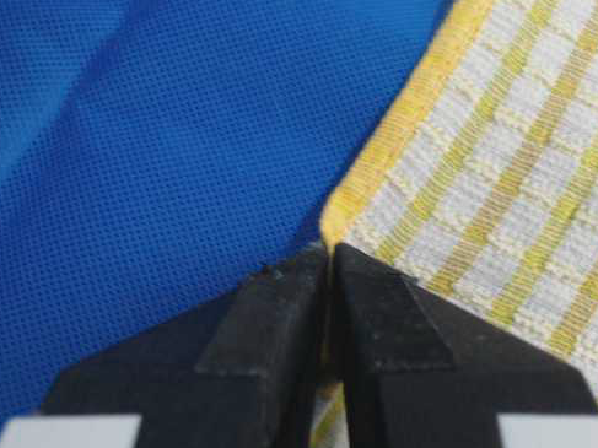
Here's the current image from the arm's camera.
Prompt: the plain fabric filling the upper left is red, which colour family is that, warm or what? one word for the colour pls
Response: Blue

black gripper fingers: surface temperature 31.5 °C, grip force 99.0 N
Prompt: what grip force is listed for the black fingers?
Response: The listed grip force is 99.0 N.

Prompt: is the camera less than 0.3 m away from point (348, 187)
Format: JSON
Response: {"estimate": true}

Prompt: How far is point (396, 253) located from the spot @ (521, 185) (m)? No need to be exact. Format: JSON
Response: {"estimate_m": 0.03}

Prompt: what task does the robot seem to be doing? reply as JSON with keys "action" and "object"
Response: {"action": "gripping by the edge", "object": "checked cloth"}

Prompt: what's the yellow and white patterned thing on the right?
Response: a checked cloth, looks like a towel

